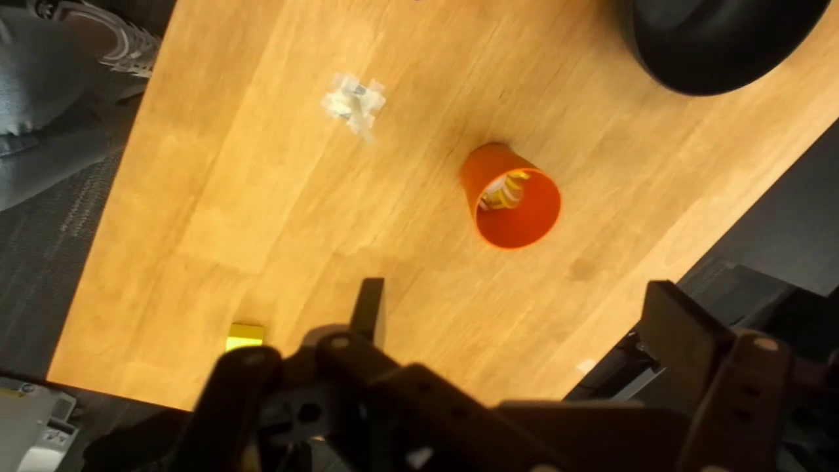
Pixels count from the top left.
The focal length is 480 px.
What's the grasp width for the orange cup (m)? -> 0.099 meters
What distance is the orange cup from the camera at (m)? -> 0.438 meters
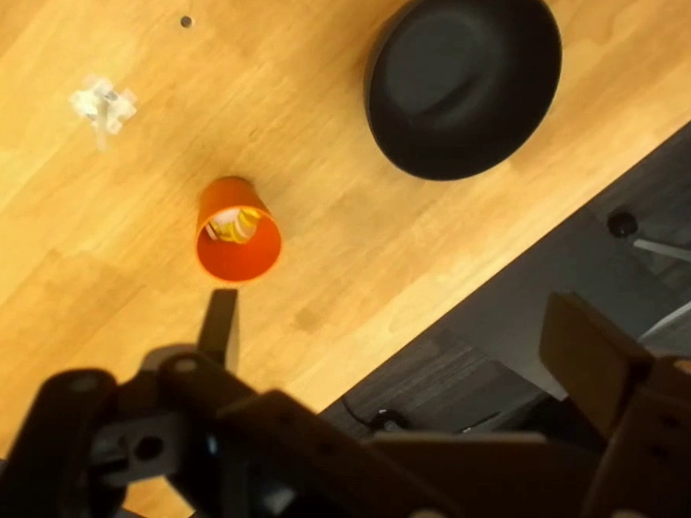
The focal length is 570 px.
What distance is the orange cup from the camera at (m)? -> 0.522 meters
